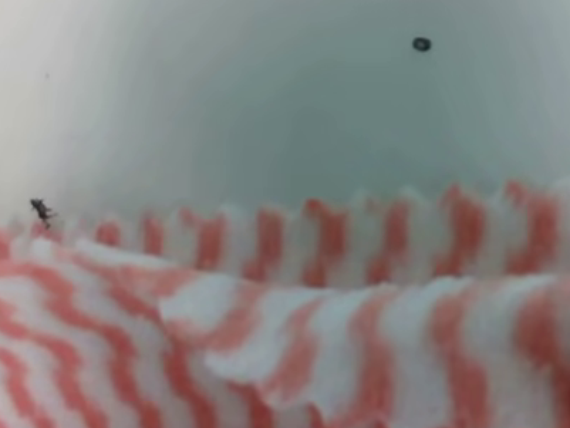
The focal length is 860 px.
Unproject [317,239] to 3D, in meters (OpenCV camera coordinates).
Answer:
(0.006, 0.005, 0.170)

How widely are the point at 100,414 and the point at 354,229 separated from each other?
6.6 cm

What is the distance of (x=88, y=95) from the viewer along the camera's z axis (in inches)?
8.08

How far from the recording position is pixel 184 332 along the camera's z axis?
17.1 centimetres

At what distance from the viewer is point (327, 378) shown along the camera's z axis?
0.509 ft

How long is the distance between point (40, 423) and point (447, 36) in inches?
4.59

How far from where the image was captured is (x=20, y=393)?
0.188 meters

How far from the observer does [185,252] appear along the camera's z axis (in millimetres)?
178

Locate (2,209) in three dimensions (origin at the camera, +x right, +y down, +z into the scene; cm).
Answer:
(-6.7, -0.1, 21.1)

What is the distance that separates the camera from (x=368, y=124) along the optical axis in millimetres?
177

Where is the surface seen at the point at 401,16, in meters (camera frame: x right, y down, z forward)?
(0.024, -0.040, 0.176)

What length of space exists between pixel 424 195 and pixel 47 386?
0.291 ft

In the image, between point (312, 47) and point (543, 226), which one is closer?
point (543, 226)

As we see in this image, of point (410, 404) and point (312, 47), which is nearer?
point (410, 404)

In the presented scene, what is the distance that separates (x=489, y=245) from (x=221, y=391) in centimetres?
6.0

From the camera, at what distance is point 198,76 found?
194 mm

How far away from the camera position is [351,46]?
17.9 cm

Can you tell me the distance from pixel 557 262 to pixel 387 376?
36 millimetres

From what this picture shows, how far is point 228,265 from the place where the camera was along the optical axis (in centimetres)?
17.6

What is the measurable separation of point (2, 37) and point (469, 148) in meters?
0.118
